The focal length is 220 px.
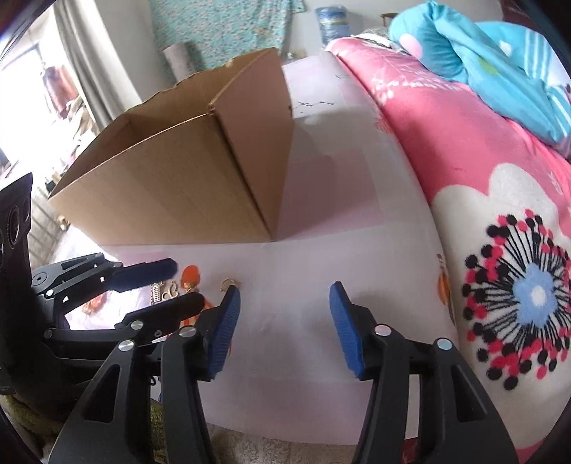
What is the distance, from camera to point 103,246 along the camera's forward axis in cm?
25.8

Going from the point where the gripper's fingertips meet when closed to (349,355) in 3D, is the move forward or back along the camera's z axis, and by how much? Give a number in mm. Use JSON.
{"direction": "back", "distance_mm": 49}

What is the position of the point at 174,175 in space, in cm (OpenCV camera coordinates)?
(-7.0, -3.8, 12.5)

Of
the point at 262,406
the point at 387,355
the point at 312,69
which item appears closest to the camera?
the point at 387,355

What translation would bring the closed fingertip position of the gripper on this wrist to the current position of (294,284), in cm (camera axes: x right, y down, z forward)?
(0.7, 0.0, 3.1)

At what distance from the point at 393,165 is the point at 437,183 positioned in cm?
5.0

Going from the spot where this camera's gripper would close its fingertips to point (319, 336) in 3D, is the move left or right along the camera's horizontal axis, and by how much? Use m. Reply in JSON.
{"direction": "right", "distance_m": 0.023}

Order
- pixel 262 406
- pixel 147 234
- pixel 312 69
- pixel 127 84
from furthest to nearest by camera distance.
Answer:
pixel 127 84, pixel 312 69, pixel 147 234, pixel 262 406

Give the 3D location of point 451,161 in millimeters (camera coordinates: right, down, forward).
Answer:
(167, -74, 161)

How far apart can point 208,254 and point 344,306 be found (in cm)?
14.2

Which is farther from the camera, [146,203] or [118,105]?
[118,105]

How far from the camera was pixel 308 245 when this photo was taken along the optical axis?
0.574 feet

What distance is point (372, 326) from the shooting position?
0.083 m

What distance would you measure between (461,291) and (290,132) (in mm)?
257

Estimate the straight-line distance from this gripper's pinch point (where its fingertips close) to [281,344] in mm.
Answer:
40

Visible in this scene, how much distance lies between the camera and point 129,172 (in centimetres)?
12.3

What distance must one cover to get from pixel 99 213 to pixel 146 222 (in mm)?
72

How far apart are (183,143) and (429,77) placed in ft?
1.517

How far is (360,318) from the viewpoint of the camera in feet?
0.288

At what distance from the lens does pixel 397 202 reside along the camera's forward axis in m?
0.171

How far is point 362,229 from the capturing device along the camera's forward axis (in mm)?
168

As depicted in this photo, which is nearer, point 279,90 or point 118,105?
point 279,90

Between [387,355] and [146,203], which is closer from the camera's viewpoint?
[387,355]

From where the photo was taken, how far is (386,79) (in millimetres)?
295

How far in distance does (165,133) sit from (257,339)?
0.476ft

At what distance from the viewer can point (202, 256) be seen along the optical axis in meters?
0.199

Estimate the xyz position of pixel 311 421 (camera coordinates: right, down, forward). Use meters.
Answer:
(0.018, 0.119, 0.102)
